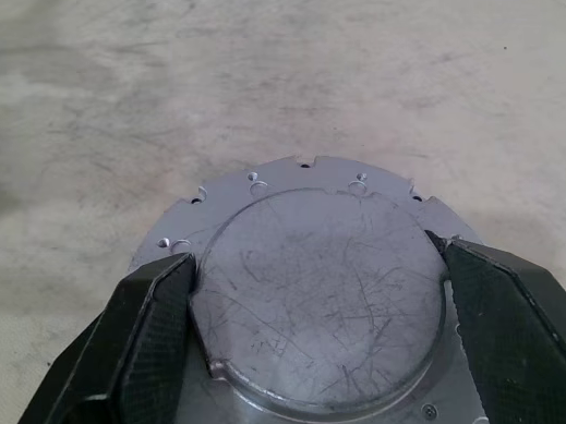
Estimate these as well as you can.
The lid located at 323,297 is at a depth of 9.4 centimetres.
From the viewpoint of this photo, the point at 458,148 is 17.1 centimetres away.
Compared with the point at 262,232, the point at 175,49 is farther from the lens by 11.9 centimetres.
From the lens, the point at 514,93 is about 18.8 centimetres away.
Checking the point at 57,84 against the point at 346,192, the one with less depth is the point at 346,192.
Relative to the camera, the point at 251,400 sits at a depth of 8.5 centimetres.
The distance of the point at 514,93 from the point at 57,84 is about 21.2 centimetres.
